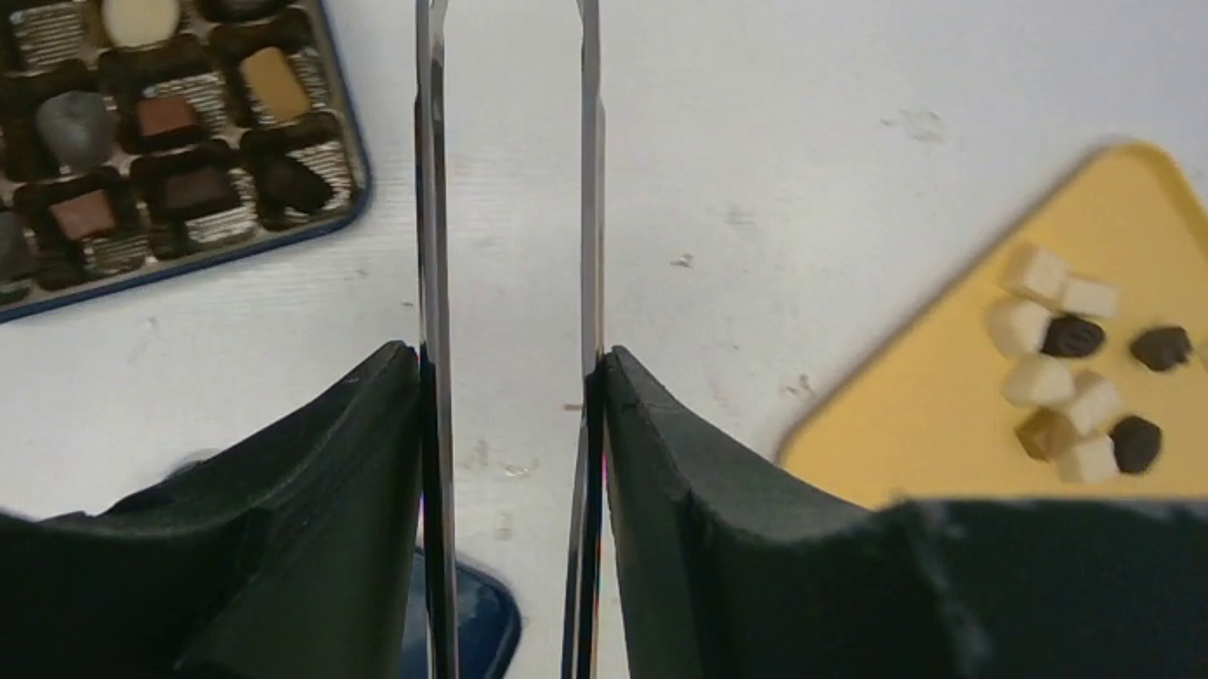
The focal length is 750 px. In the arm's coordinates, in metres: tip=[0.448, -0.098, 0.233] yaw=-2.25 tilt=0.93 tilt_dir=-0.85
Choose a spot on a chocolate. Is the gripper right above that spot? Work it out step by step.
Chocolate: pixel (1071, 336)
Spot straight below the gripper: (432, 316)
Offset right in the image ≈ 0.351 m
Offset up in the image ≈ -0.012 m
Image right, in the arm's axes = (cos(yaw), sin(yaw)) = (cos(-2.25), sin(-2.25)) = (-0.628, -0.778)
Image up, in the arm's axes = (-sin(yaw), cos(yaw)) = (0.778, -0.628)
Move = offset right × image right + offset up × image up = 0.351 × (-0.628, -0.778) + (-0.012) × (0.778, -0.628) = (-0.230, -0.266) m
Goal = tip + move = (0.448, -0.098) + (-0.230, -0.266) = (0.218, -0.364) m
Length of the move = √((-0.230)² + (-0.266)²) = 0.352 m
Lined up (within 0.02 m)? 0.352 ≥ 0.02, so no
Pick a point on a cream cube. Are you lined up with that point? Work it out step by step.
Cream cube: pixel (1037, 271)
Spot straight below the gripper: (432, 316)
Offset right in the image ≈ 0.327 m
Offset up in the image ≈ 0.023 m
Image right, in the arm's axes = (cos(yaw), sin(yaw)) = (cos(-2.25), sin(-2.25)) = (-0.628, -0.778)
Image up, in the arm's axes = (-sin(yaw), cos(yaw)) = (0.778, -0.628)
Move = offset right × image right + offset up × image up = 0.327 × (-0.628, -0.778) + 0.023 × (0.778, -0.628) = (-0.187, -0.269) m
Goal = tip + move = (0.448, -0.098) + (-0.187, -0.269) = (0.261, -0.367) m
Length of the move = √((-0.187)² + (-0.269)²) = 0.328 m
Lined up (within 0.02 m)? 0.328 ≥ 0.02, so no
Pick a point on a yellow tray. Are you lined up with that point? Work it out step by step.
Yellow tray: pixel (908, 436)
Spot straight below the gripper: (432, 316)
Offset right in the image ≈ 0.260 m
Offset up in the image ≈ -0.068 m
Image right, in the arm's axes = (cos(yaw), sin(yaw)) = (cos(-2.25), sin(-2.25)) = (-0.628, -0.778)
Image up, in the arm's axes = (-sin(yaw), cos(yaw)) = (0.778, -0.628)
Move = offset right × image right + offset up × image up = 0.260 × (-0.628, -0.778) + (-0.068) × (0.778, -0.628) = (-0.216, -0.160) m
Goal = tip + move = (0.448, -0.098) + (-0.216, -0.160) = (0.232, -0.258) m
Length of the move = √((-0.216)² + (-0.160)²) = 0.269 m
Lined up (within 0.02 m)? 0.269 ≥ 0.02, so no
